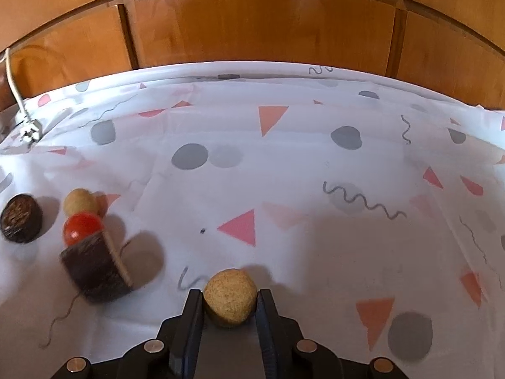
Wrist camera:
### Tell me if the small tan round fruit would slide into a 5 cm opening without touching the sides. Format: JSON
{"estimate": true}

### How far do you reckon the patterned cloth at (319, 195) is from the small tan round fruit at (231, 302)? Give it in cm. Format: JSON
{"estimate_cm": 10.7}

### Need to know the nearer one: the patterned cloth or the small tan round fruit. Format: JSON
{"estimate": "small tan round fruit"}

